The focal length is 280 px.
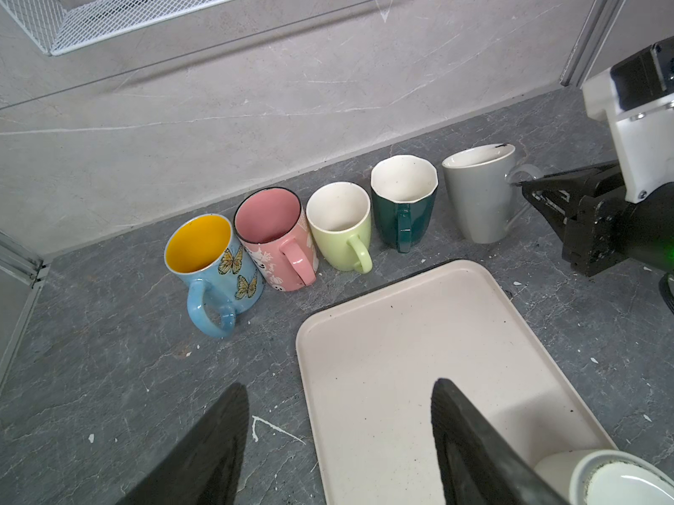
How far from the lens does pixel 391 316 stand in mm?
374

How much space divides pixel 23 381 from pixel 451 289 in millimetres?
607

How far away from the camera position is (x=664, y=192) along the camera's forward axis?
0.622ft

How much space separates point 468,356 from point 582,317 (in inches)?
5.80

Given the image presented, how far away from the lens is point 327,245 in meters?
0.360

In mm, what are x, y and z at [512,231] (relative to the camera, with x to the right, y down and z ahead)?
(260, -30, 418)

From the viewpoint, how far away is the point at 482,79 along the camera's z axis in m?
0.573

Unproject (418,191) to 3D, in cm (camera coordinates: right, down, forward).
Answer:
(10.8, -7.6, 37.1)

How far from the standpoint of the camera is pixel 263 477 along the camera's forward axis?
30.4cm

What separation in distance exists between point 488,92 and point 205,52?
21.92 inches

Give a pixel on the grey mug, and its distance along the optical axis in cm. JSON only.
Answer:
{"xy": [480, 197], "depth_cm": 33.4}

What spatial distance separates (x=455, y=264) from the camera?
1.304 feet

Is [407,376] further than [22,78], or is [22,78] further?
[22,78]

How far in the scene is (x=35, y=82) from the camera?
0.394m

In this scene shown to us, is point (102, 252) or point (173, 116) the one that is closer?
point (173, 116)

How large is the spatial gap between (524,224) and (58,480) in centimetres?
66.4

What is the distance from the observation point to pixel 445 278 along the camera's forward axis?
392 millimetres

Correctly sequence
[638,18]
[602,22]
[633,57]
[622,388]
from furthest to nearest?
[602,22]
[638,18]
[622,388]
[633,57]
